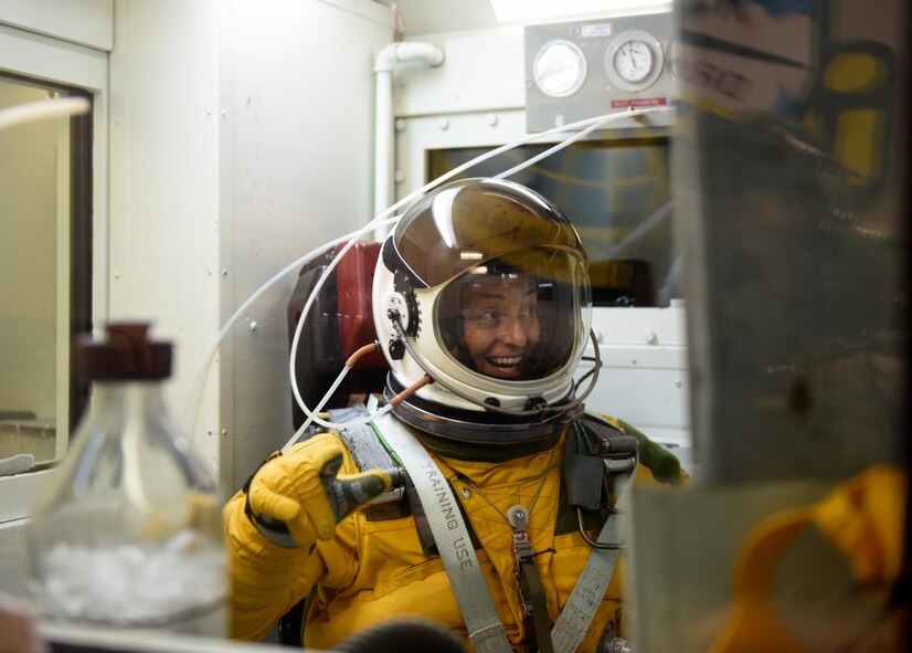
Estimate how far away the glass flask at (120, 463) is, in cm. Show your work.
Opposite edges: (127, 321), (125, 626)
True span ≈ 29.7 cm
Span in pixels = √((127 - 125)² + (626 - 321)²) = 305 px
Focal length ≈ 870 px
Depth = focal length · true span / span in pixels = 870 · 29.7 / 305 = 84.7 cm
